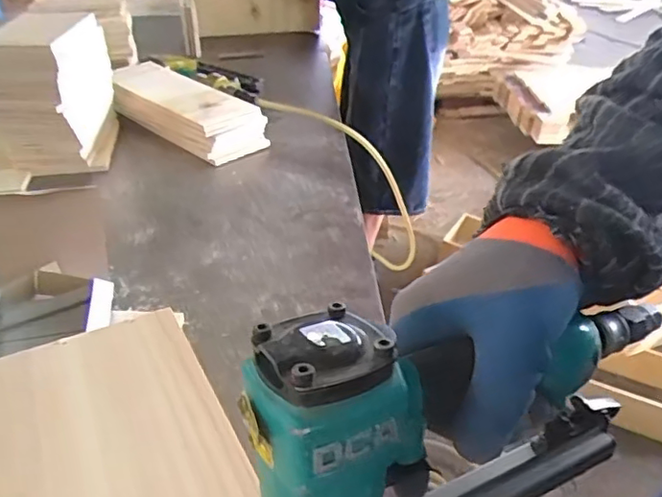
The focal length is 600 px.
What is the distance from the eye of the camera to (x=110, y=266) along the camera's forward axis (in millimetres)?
750

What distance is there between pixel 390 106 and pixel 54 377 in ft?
4.092

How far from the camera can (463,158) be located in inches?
108.99

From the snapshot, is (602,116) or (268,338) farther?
(602,116)

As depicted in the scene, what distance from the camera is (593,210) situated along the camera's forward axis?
29.8cm

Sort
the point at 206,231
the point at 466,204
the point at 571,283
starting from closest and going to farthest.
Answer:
the point at 571,283 → the point at 206,231 → the point at 466,204

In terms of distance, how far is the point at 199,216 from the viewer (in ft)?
2.808

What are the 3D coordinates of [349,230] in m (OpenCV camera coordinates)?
(0.027, -0.025, 0.859)

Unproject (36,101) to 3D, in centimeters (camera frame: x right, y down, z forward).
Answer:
(-44.2, -22.1, 90.3)

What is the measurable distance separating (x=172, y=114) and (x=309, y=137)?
24.6cm

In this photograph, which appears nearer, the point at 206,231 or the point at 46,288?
the point at 46,288

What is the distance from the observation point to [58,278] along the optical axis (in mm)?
667

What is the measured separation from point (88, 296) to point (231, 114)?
1.485ft

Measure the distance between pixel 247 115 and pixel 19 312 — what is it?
523mm

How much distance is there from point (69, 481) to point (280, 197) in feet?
1.958

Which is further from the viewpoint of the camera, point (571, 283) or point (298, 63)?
point (298, 63)

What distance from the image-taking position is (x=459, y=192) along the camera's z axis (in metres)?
2.541

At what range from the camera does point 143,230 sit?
32.01 inches

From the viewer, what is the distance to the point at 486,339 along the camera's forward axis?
0.277 metres

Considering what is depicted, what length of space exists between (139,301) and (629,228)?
21.94 inches

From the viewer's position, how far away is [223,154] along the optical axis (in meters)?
1.006

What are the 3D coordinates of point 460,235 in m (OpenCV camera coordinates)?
(0.452, -0.045, 2.110)

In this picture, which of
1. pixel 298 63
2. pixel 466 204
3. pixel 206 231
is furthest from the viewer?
pixel 466 204
